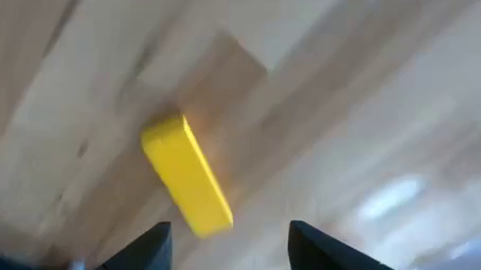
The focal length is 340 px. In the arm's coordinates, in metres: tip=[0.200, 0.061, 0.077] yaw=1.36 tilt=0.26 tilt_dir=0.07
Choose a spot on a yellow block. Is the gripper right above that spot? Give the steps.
Yellow block: pixel (172, 149)
Going straight down, the gripper lands at: (208, 114)
Gap right in the image ≈ -0.020 m
Gap up in the image ≈ -0.012 m
Image right, in the arm's axes = (cos(yaw), sin(yaw)) = (cos(1.36), sin(1.36)) = (0.209, 0.978)
Image up, in the arm's axes = (-sin(yaw), cos(yaw)) = (-0.978, 0.209)
Move = gap right · image right + gap up · image up = -0.020 · (0.209, 0.978) + (-0.012) · (-0.978, 0.209) = (0.008, -0.022) m
Target = tip + move = (0.200, 0.061) + (0.008, -0.022) = (0.208, 0.039) m
Length of the move = √(0.008² + (-0.022)²) = 0.023 m
Lined up (within 0.02 m)? 0.023 ≥ 0.02, so no
